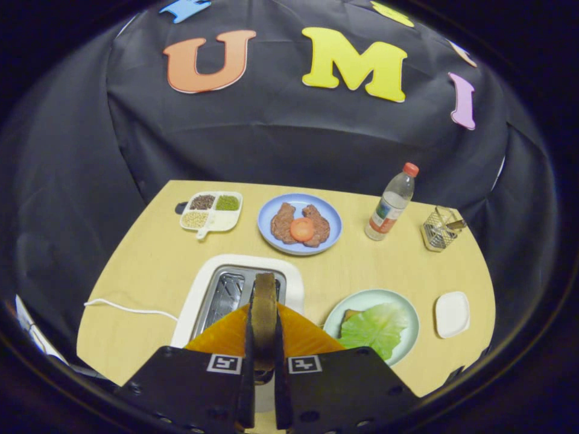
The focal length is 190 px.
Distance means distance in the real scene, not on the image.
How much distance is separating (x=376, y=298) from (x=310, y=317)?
139 mm

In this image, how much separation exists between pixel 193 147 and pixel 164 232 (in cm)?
38.1

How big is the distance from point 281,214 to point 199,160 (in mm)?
410

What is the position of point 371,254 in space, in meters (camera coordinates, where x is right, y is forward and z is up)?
(0.203, 0.440, -0.102)

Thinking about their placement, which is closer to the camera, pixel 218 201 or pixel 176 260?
pixel 176 260

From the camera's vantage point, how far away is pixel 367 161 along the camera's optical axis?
66.0cm

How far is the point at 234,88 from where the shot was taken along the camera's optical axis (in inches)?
18.29

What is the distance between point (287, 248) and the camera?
400mm

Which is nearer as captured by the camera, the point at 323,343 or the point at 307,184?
the point at 323,343

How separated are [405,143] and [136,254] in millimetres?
950

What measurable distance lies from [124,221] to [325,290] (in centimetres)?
82.4

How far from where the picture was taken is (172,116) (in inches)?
19.37

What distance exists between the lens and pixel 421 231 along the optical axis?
20.30 inches

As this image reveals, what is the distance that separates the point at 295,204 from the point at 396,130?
1.638 ft

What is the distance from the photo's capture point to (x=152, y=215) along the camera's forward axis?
0.457 meters

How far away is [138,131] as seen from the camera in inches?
19.41

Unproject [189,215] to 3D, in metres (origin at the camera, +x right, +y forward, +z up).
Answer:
(-0.256, 0.452, 0.005)

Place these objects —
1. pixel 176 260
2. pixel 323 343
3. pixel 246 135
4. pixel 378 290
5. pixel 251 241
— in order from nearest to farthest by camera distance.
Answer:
pixel 323 343, pixel 378 290, pixel 176 260, pixel 251 241, pixel 246 135

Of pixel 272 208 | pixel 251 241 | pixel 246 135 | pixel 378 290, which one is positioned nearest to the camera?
pixel 378 290

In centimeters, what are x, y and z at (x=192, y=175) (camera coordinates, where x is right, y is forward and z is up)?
(-37.3, 67.5, 18.8)

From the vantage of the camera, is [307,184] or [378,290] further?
[307,184]

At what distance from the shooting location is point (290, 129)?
58.9 centimetres

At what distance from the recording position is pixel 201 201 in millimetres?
504
